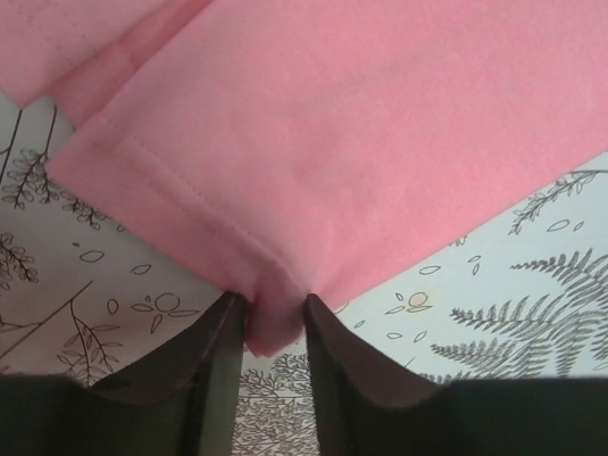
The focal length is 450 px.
**Question:** Q: how far are the fingertips from the pink cloth @ [338, 119]?
**Answer:** Approximately 6.2 centimeters.

